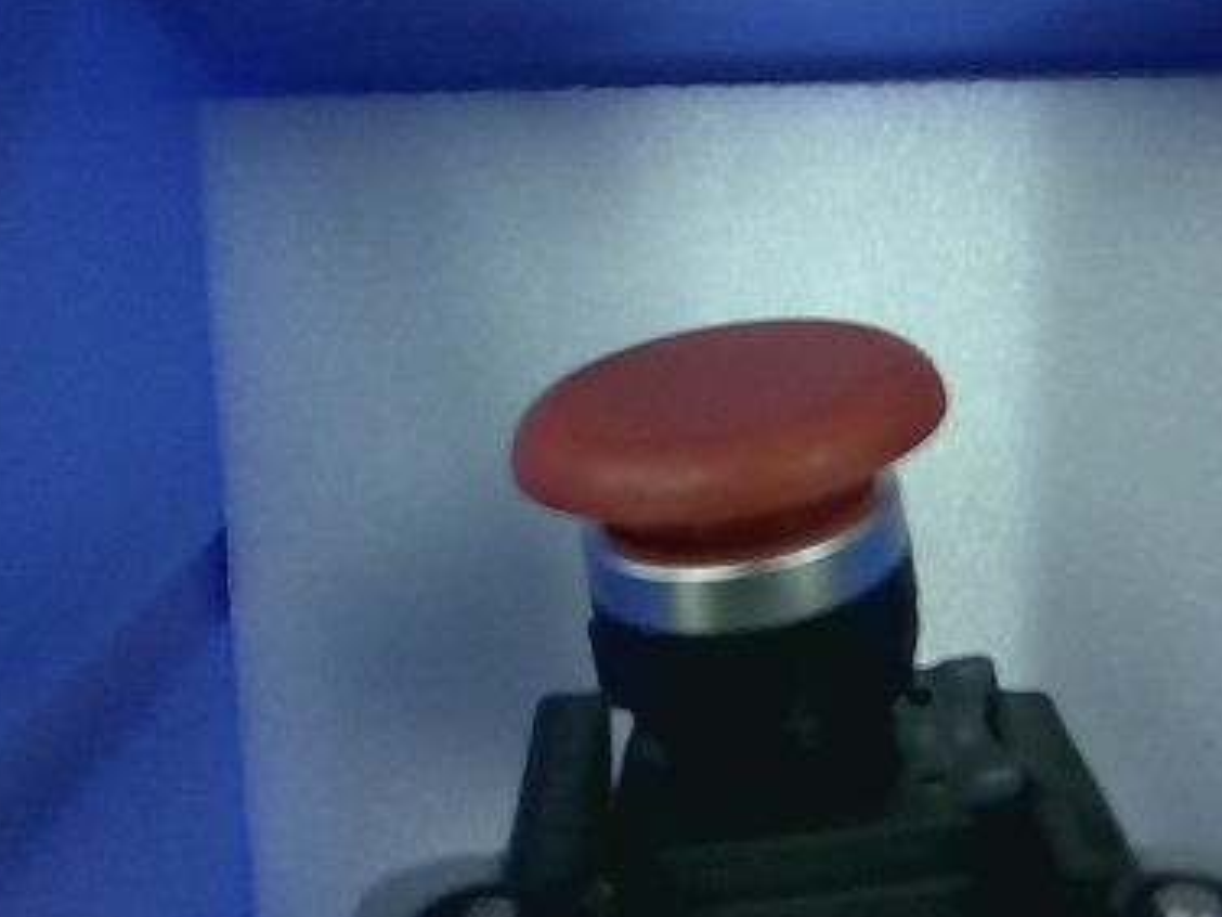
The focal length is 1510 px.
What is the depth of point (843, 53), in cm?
17.4
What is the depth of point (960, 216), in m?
0.18
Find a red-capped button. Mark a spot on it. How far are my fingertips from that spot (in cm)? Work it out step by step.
Where the fingertips would meet: pixel (793, 785), depth ≈ 16.0 cm
Red-capped button: pixel (732, 440), depth ≈ 13.9 cm
Forward = object depth - fingertip depth = 13.9 - 16.0 = -2.1 cm
Right of the fingertips ≈ -0.7 cm
Down from the fingertips ≈ -3.9 cm
Straight-line distance = sqrt(forward^2 + right^2 + down^2) = sqrt((-2.1)^2 + (-0.7)^2 + (-3.9)^2) = 4.5 cm
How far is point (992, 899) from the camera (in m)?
0.13
